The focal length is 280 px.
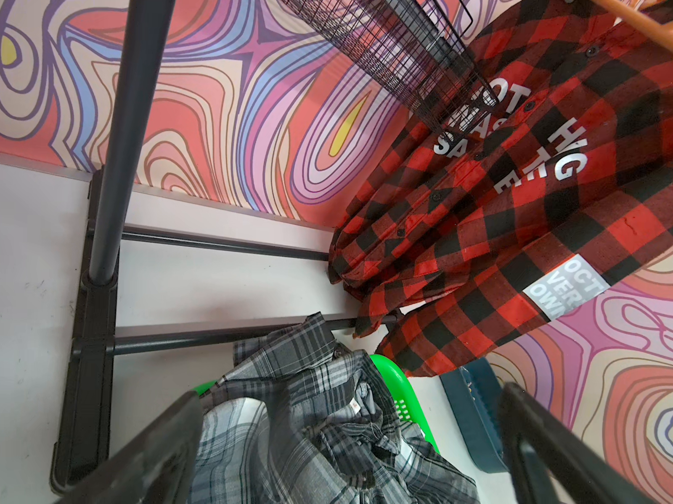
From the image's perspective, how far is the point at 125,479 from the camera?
0.06 meters

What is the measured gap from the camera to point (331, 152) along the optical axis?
63.0 cm

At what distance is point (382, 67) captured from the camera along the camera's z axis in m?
0.50

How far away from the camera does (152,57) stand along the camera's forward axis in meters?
0.19

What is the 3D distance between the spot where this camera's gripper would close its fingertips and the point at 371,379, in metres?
0.33

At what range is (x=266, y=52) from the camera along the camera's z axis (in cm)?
43.8

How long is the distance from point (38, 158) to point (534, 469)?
0.64 meters

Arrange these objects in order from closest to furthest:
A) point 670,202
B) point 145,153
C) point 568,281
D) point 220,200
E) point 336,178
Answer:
point 670,202
point 568,281
point 145,153
point 220,200
point 336,178

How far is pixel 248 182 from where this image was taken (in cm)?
60.6

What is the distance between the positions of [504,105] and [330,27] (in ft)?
0.98

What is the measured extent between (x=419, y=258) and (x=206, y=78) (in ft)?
1.39

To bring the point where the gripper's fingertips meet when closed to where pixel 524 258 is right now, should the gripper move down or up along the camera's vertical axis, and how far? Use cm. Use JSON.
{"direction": "up", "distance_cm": 4.2}

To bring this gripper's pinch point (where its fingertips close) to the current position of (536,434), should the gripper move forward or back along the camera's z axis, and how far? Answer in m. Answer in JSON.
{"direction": "back", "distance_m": 0.024}

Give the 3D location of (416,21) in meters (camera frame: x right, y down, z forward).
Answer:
(0.126, -0.339, 0.436)

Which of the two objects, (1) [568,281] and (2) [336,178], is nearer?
(1) [568,281]

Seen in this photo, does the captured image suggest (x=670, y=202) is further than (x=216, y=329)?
No

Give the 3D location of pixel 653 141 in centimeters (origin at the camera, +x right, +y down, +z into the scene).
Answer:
(34.2, -11.2, 30.0)

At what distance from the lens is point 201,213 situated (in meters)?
0.54

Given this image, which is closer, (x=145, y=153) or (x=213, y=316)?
(x=213, y=316)

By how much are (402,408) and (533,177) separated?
0.36 metres

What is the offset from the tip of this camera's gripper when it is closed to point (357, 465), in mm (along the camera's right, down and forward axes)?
(18, 129, 158)

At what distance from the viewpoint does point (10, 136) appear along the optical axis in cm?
39.6

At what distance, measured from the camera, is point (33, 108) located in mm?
383

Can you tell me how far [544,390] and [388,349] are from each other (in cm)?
45.9

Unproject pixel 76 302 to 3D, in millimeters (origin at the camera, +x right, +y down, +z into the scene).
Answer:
(-313, 57, 342)

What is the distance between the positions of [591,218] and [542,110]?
0.17 metres

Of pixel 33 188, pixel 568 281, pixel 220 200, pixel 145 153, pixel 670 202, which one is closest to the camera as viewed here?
pixel 670 202
